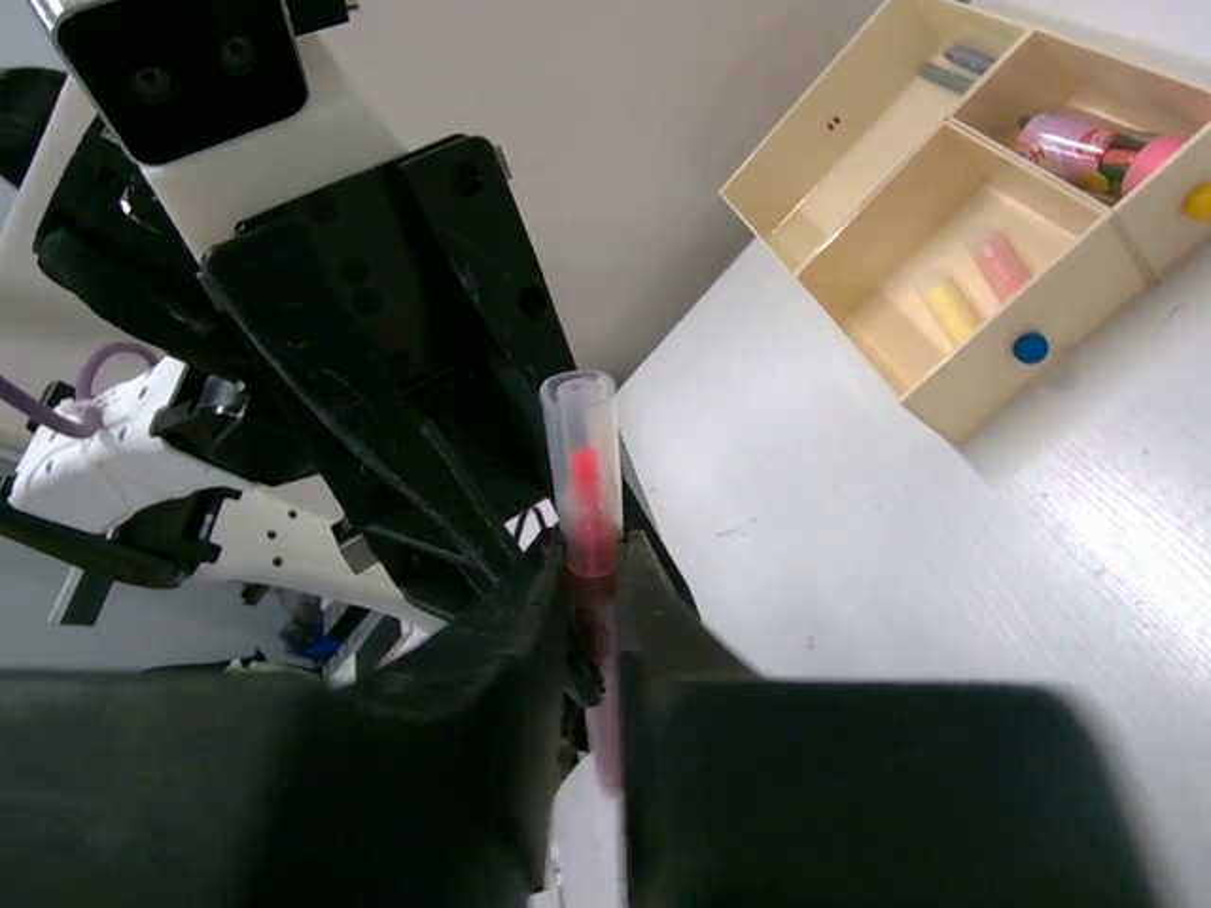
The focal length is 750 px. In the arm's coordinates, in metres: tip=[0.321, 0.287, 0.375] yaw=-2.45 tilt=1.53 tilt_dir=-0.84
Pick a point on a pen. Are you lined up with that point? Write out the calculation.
Pen: pixel (583, 473)
Where the gripper would land if lowered vertically: (1152, 806)
Offset right in the image ≈ 0.021 m (measured in the arm's xy plane; from this camera angle, the point appears left of the landing spot)
Offset up in the image ≈ -0.003 m
Image right, in the arm's axes = (cos(yaw), sin(yaw)) = (cos(-2.45), sin(-2.45)) = (-0.770, -0.638)
Image up, in the arm's axes = (-sin(yaw), cos(yaw)) = (0.638, -0.770)
Move = offset right × image right + offset up × image up = 0.021 × (-0.770, -0.638) + (-0.003) × (0.638, -0.770) = (-0.018, -0.011) m
Goal = tip + move = (0.321, 0.287) + (-0.018, -0.011) = (0.303, 0.276) m
Length of the move = √((-0.018)² + (-0.011)²) = 0.021 m
Lined up (within 0.02 m)? 0.021 ≥ 0.02, so no
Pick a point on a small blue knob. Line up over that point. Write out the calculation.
Small blue knob: pixel (1028, 347)
Where the gripper would land if lowered vertically: (1152, 806)
Offset right in the image ≈ 0.038 m (measured in the arm's xy plane; from this camera angle, the point appears left of the landing spot)
Offset up in the image ≈ 0.239 m
Image right, in the arm's axes = (cos(yaw), sin(yaw)) = (cos(-2.45), sin(-2.45)) = (-0.770, -0.638)
Image up, in the arm's axes = (-sin(yaw), cos(yaw)) = (0.638, -0.770)
Move = offset right × image right + offset up × image up = 0.038 × (-0.770, -0.638) + 0.239 × (0.638, -0.770) = (0.123, -0.208) m
Goal = tip + move = (0.321, 0.287) + (0.123, -0.208) = (0.444, 0.079) m
Length of the move = √(0.123² + (-0.208)²) = 0.242 m
Lined up before the move (within 0.02 m)? 0.242 ≥ 0.02, so no
